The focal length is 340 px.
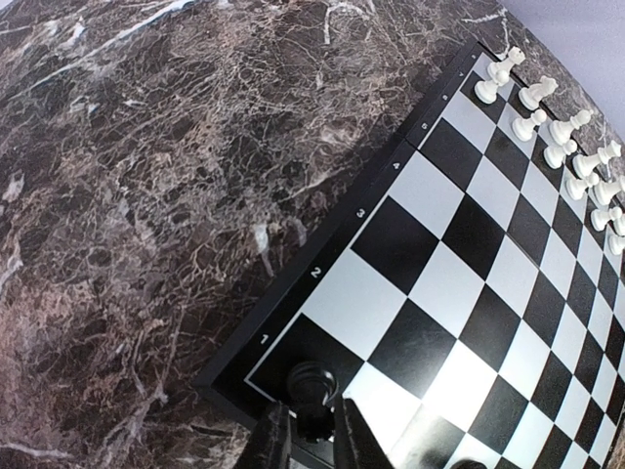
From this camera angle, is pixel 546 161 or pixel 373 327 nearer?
pixel 373 327

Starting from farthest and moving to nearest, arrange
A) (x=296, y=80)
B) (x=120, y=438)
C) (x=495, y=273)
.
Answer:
1. (x=296, y=80)
2. (x=495, y=273)
3. (x=120, y=438)

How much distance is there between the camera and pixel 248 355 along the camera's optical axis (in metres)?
0.112

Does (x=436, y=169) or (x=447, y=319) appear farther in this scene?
(x=436, y=169)

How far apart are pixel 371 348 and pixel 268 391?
4.2 cm

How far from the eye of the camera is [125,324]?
11.9cm

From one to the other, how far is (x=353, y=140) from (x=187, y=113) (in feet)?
0.277

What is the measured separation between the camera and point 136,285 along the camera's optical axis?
0.125 metres

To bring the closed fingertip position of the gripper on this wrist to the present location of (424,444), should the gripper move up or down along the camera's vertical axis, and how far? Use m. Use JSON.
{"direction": "down", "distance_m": 0.033}

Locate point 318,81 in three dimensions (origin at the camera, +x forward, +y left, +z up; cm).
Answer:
(17.2, -0.8, 8.5)

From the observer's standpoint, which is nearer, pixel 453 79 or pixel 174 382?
pixel 174 382

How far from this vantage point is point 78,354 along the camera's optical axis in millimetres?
111

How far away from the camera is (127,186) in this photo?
0.134m

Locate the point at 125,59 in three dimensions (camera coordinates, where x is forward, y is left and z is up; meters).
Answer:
(0.151, 0.099, 0.098)

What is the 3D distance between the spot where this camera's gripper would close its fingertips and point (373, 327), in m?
0.044

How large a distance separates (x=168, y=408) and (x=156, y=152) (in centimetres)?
11.1

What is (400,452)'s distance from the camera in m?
0.112

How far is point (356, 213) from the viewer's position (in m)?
0.137

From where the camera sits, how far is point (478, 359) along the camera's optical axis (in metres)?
0.130

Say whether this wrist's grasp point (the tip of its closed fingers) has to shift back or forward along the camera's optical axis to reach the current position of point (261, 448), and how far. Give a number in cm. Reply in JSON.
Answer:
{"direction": "back", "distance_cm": 2.8}

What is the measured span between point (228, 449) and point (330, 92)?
0.180m

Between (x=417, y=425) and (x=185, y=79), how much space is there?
0.196m

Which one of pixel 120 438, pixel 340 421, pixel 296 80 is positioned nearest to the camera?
pixel 340 421

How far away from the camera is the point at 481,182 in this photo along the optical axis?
0.158 metres

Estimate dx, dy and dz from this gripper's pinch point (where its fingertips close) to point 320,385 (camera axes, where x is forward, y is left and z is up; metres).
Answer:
(0.010, -0.003, 0.005)

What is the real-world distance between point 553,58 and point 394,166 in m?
0.316

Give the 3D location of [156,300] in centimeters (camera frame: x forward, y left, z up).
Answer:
(12.5, 6.0, -2.6)
